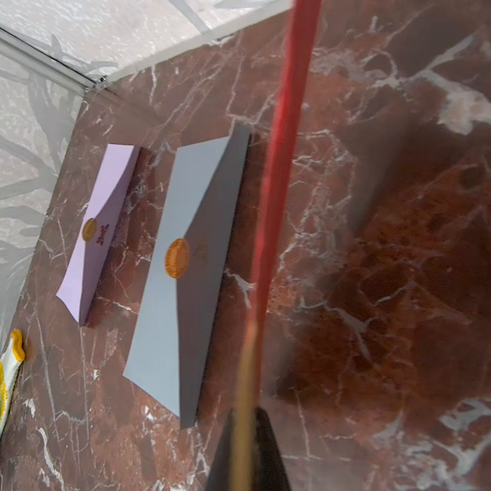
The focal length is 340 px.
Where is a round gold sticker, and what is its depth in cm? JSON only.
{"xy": [179, 253], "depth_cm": 21.9}
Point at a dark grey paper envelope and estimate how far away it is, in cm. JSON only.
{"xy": [209, 212], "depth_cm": 24.9}
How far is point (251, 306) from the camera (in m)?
0.24
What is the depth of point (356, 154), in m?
0.21
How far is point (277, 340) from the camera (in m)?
0.22
